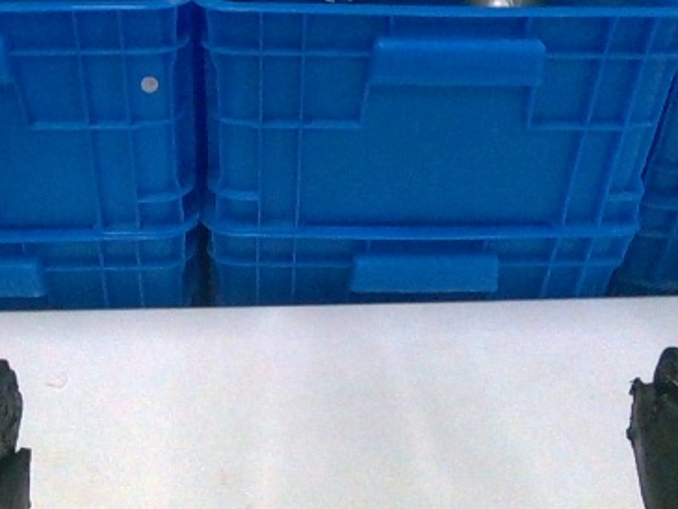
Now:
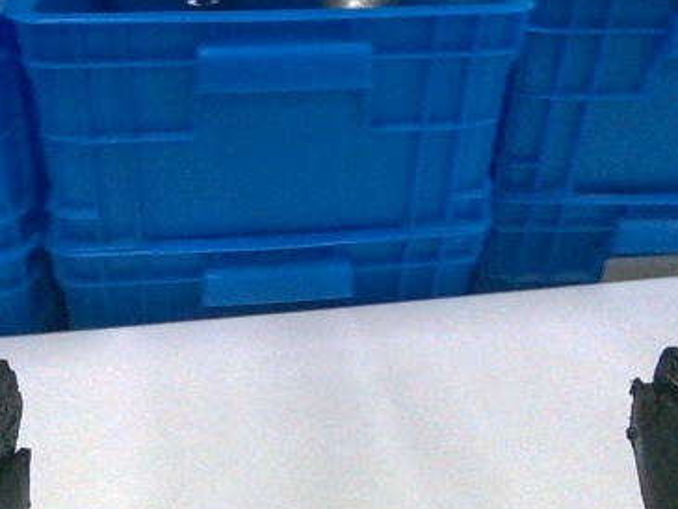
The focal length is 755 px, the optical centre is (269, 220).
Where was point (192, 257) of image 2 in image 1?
[344, 243]
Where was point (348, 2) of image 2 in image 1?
[493, 2]
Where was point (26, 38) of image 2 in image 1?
[213, 24]
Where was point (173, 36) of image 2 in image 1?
[353, 27]
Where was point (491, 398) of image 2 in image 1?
hidden
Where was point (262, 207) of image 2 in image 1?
[417, 198]
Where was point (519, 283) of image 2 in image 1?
[657, 289]
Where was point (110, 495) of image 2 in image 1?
[278, 462]
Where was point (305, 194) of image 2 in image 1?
[460, 187]
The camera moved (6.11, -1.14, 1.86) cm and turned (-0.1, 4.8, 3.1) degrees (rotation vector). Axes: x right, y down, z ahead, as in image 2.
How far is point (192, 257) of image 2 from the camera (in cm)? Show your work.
Same point in image 1: (344, 243)
Lens distortion: small
With the camera's turn undone = (344, 243) rotated by (0.1, -4.8, -3.1) degrees = (282, 239)
Disparity in x = 282 - 192 = 90 px
Pixels from centre = 282 - 269 = 13 px
Depth = (focal length × move right - pixels from centre × move ahead) / disparity = (755 × 6.11 - 13 × 1.86) / 90 = (4613.05 - 24.18) / 90 = 4588.87 / 90 = 51.0 cm
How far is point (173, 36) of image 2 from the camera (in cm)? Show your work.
Same point in image 1: (353, 27)
Lens distortion: small
With the camera's turn undone = (353, 27) rotated by (0.1, -4.8, -3.1) degrees = (279, 24)
Disparity in x = 279 - 173 = 106 px
Pixels from centre = 279 - 269 = 10 px
Depth = (focal length × move right - pixels from centre × move ahead) / disparity = (755 × 6.11 - 10 × 1.86) / 106 = (4613.05 - 18.6) / 106 = 4594.45 / 106 = 43.3 cm
